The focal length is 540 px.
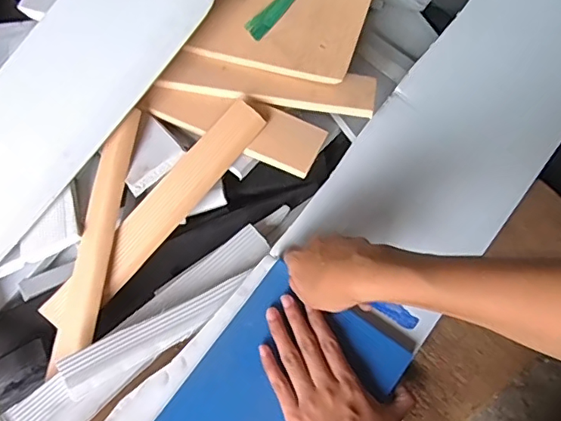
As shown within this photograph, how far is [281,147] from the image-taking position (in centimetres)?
53.3

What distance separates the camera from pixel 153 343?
48.5 centimetres

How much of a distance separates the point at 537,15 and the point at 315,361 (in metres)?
0.446

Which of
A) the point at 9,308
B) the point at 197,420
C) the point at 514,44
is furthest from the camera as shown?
the point at 514,44

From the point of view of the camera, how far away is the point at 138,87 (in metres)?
0.526

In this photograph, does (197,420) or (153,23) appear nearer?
(197,420)

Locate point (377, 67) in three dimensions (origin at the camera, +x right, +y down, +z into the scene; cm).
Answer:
(11.2, -16.5, 63.4)

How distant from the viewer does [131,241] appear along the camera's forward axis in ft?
1.731

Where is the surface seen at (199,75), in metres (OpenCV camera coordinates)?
(-0.082, -0.136, 0.552)

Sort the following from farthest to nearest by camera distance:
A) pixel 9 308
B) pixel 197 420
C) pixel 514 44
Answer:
pixel 514 44 → pixel 9 308 → pixel 197 420

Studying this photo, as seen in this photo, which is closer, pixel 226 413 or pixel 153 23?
pixel 226 413

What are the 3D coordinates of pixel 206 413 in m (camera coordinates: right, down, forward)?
(-0.066, 0.179, 0.467)

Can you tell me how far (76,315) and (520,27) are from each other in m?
0.550

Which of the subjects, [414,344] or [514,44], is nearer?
[414,344]

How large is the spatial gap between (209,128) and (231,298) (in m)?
0.171

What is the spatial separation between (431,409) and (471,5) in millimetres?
425

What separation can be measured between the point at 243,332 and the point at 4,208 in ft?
0.871

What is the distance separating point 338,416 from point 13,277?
0.345 m

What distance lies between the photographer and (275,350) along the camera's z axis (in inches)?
18.61

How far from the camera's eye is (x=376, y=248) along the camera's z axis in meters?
0.400

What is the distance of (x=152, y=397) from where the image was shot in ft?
1.542

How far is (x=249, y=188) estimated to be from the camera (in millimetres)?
625

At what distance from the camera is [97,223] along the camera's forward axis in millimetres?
512
